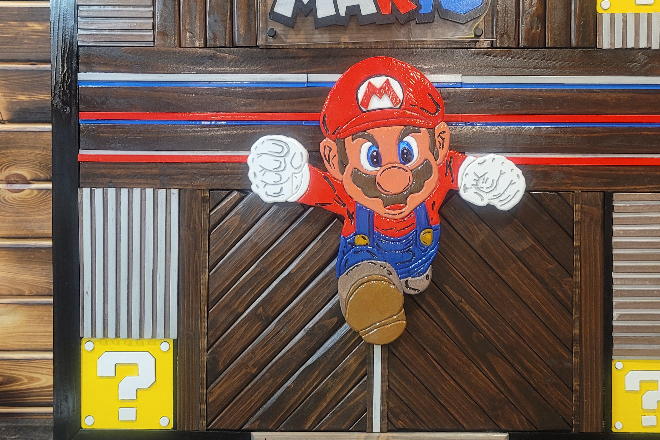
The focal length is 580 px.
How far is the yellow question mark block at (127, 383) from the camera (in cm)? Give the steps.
Opposite edges: (80, 384), (173, 384)
Physical size ~ 12.9 cm
Apparent size = 173 - 80 = 93 px
Depth = focal length * physical size / apparent size = 580 * 12.9 / 93 = 80.5 cm
